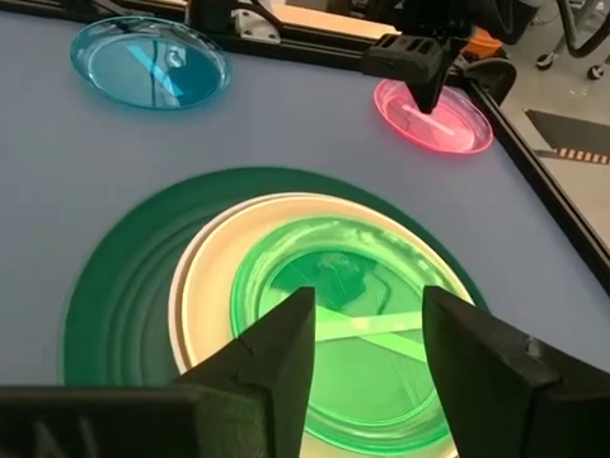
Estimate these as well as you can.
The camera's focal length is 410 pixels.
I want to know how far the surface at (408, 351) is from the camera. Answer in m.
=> approximately 0.245 m
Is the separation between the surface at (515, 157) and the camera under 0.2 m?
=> no
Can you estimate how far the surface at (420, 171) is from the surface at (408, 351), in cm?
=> approximately 24.3 cm
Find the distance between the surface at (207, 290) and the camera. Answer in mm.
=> approximately 227 mm
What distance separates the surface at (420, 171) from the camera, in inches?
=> approximately 17.2 in
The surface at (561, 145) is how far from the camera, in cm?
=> approximately 240.8 cm
